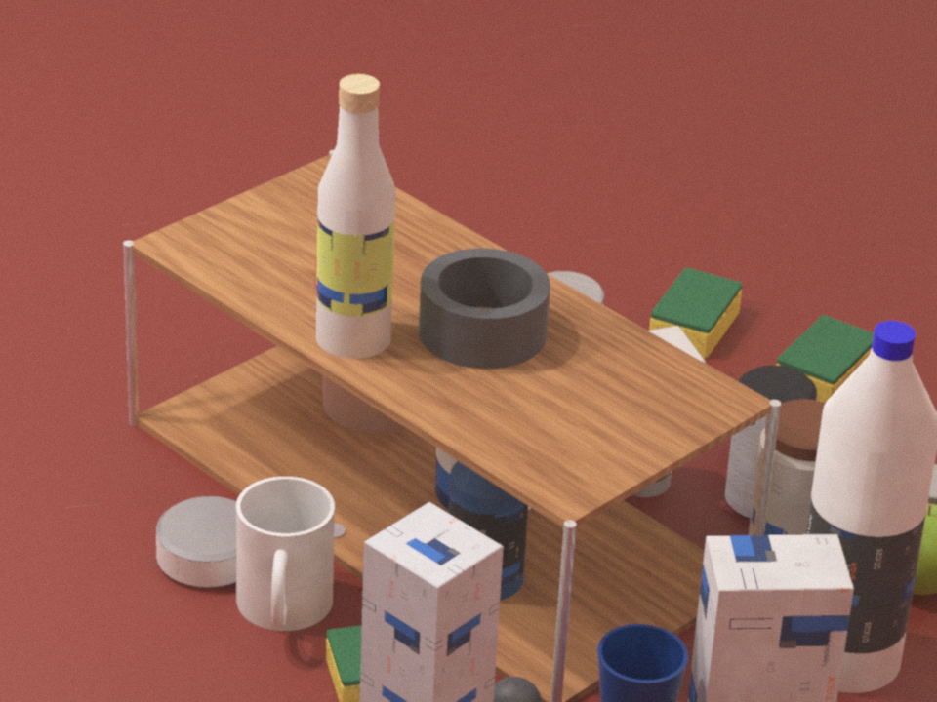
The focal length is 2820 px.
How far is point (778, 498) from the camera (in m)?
2.27
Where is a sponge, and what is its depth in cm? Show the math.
Location: (699, 308)
Edge pixels: (667, 291), (730, 324)
Apparent span = sqrt((730 - 667)**2 + (324 - 291)**2) = 71 px
Physical span ~ 6.5 cm
Depth = focal length * physical span / apparent span = 2820 * 6.5 / 71 = 258.2 cm
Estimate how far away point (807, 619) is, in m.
2.07
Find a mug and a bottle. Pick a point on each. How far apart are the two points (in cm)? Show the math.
Mug: at (285, 553), depth ~ 218.8 cm
Bottle: at (876, 498), depth ~ 209.7 cm
Offset in the image plane ~ 44.9 cm
Depth offset = 218.8 - 209.7 = 9.1 cm
Distance = sqrt(offset in the image plane**2 + depth offset**2) = sqrt(44.9**2 + 9.1**2) = 45.8 cm
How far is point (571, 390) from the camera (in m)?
2.21
